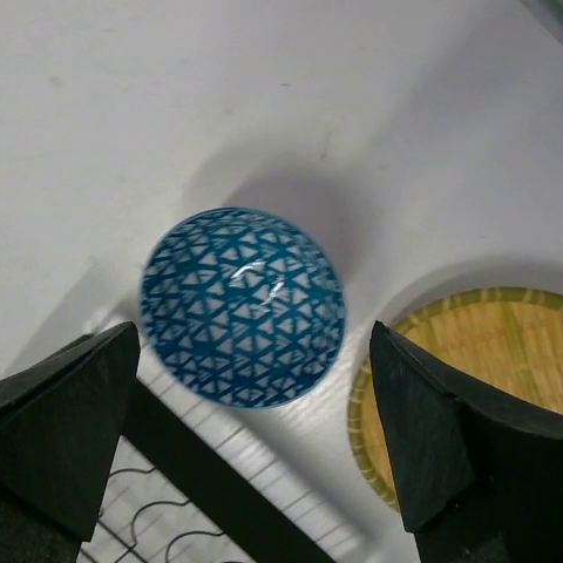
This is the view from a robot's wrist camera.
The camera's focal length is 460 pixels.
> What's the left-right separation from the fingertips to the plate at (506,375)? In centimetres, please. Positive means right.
15.3
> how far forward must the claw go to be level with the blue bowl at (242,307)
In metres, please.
0.069
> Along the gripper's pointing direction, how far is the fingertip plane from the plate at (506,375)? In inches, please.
2.2
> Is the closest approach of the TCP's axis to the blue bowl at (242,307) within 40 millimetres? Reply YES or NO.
NO.
